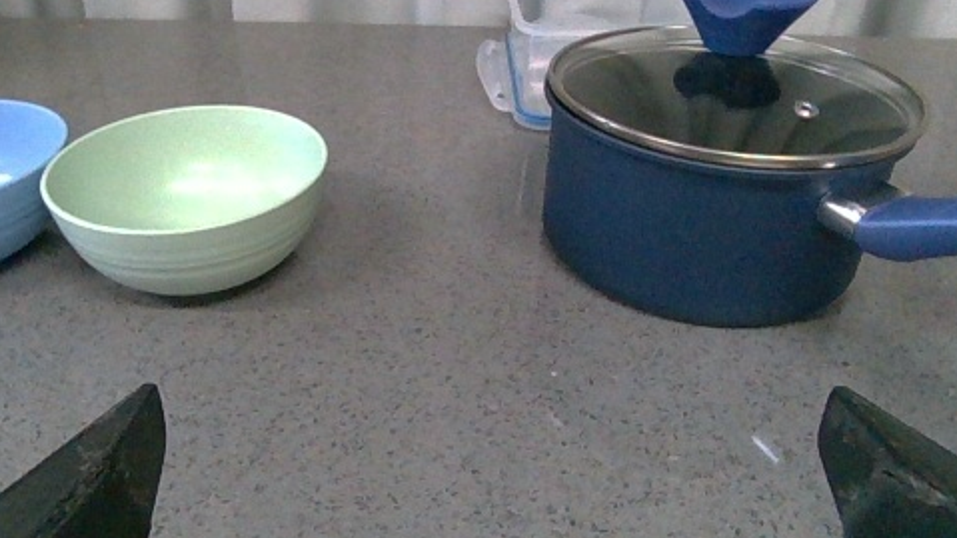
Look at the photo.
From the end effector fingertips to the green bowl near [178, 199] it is 14.4 inches.
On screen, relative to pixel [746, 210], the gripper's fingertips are lower.
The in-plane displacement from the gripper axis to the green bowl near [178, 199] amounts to 5.4 inches to the left and 5.3 inches down.
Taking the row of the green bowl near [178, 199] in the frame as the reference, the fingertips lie below it.
